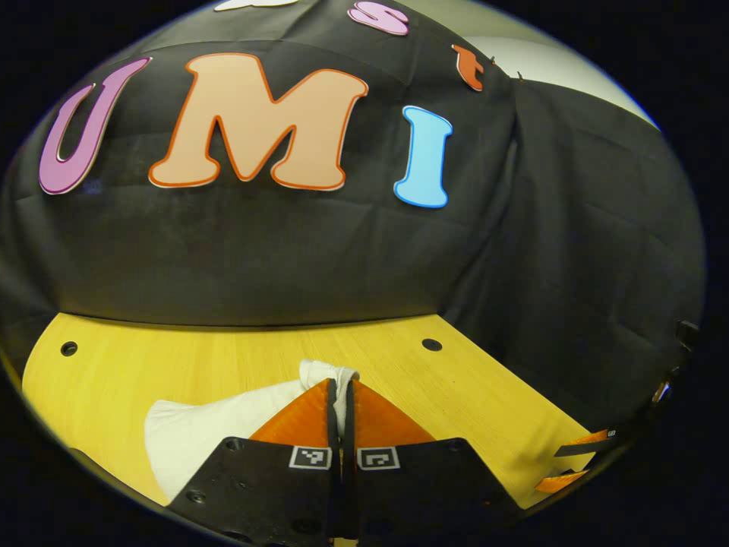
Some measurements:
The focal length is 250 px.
[request] depth of the surface at column 294, row 257
No need to be exact.
[reply] From the lens, the surface at column 294, row 257 is about 436 mm away.
[request] What's the distance from my viewpoint to the surface at column 365, row 460? No need to be exact.
[reply] Seen from the camera, the surface at column 365, row 460 lies at a depth of 60 mm.
[request] please estimate depth for the surface at column 263, row 264
No need to be exact.
[reply] The camera sees the surface at column 263, row 264 at a depth of 410 mm.
[request] What distance separates the surface at column 178, row 354 from the camera? No need to be exact.
[reply] Seen from the camera, the surface at column 178, row 354 lies at a depth of 319 mm.
